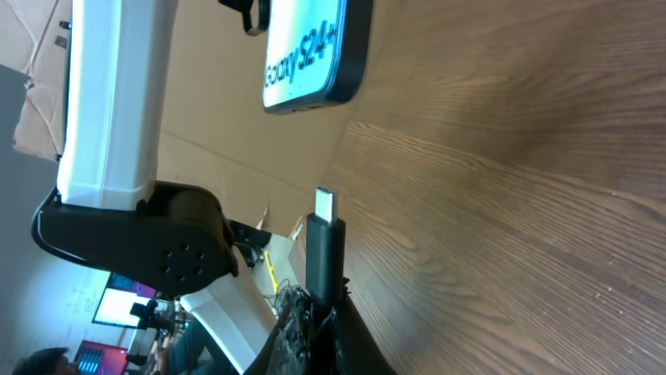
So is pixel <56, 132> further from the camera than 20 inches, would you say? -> Yes.
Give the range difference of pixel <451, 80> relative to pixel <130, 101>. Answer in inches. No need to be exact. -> Around 15 inches.
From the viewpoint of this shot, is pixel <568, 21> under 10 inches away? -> No.
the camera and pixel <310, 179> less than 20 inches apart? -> No.
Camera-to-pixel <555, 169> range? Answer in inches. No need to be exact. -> Around 15 inches.
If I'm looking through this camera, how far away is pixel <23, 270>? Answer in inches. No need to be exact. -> Around 122 inches.
